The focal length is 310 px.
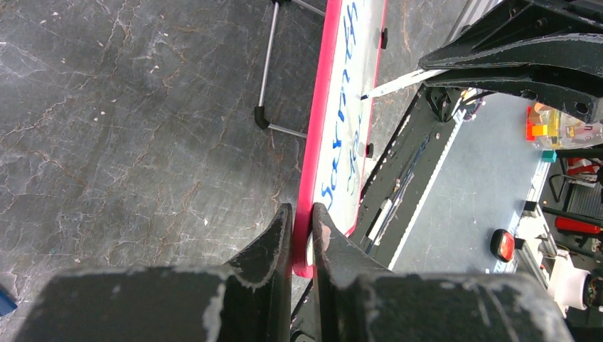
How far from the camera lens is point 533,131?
79.8cm

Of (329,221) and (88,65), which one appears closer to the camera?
(329,221)

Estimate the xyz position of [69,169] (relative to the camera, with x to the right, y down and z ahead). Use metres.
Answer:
(-0.188, -0.002, 0.241)

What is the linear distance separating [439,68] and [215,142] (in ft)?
0.706

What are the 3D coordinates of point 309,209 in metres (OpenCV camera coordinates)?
(0.001, 0.016, 0.131)

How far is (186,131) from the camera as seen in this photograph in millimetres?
293

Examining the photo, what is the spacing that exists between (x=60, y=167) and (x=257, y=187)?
0.569 feet

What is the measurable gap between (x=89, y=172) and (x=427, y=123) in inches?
18.87

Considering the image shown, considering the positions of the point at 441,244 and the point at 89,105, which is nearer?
the point at 89,105

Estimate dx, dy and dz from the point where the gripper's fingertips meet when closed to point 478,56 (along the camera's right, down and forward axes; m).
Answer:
(0.125, -0.101, 0.069)

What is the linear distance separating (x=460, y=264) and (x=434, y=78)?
1.605 feet

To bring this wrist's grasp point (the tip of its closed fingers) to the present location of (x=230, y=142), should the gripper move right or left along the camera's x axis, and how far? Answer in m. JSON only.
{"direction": "left", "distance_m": 0.077}

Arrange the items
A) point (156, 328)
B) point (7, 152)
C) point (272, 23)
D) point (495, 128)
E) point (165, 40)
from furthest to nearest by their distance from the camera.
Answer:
point (495, 128)
point (272, 23)
point (165, 40)
point (7, 152)
point (156, 328)

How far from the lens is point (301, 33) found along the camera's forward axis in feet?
1.198

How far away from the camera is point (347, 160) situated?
21.9 centimetres

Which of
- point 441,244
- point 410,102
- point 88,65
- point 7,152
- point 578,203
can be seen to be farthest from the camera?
point 578,203

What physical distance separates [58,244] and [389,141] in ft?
1.352

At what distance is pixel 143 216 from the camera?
27.4cm

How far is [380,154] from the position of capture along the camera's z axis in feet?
1.500

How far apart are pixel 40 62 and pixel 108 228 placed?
137 mm

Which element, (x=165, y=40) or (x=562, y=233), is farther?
(x=562, y=233)

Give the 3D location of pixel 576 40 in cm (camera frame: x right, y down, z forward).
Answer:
(15.4, -7.4, 17.4)

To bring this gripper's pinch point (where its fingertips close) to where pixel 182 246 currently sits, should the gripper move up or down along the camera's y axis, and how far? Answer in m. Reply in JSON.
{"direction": "down", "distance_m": 0.053}

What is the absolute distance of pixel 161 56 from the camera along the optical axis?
0.277 m

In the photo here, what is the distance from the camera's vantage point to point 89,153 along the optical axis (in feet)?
0.817

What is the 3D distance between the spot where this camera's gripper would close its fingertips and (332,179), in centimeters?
3.1

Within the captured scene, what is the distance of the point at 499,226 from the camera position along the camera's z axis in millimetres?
714
